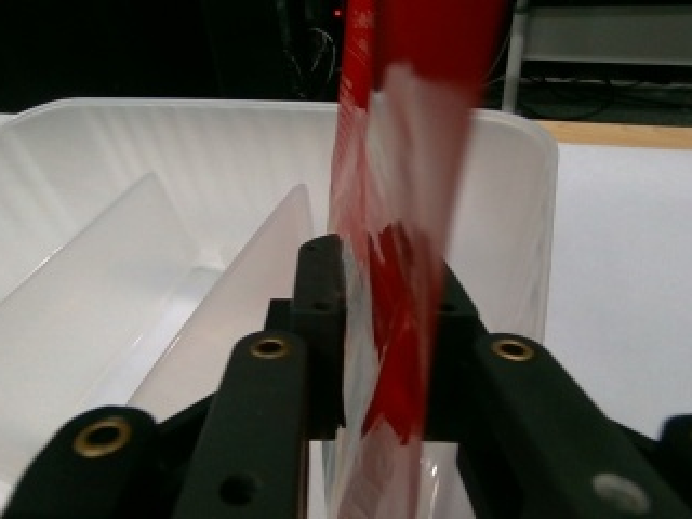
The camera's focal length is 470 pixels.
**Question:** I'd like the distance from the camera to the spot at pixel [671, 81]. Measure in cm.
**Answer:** I'd estimate 170.8 centimeters.

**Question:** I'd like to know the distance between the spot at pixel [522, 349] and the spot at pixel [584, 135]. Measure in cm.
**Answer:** Around 31.7 centimeters, point to point.

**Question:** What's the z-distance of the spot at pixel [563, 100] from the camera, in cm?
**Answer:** Roughly 180.4 centimeters from the viewpoint.

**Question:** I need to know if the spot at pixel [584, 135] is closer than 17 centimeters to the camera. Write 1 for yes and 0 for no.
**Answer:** 0

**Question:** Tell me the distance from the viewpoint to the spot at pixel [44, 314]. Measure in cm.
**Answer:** Looks like 17.4 centimeters.

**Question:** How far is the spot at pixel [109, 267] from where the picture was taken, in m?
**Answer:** Looks like 0.198 meters.

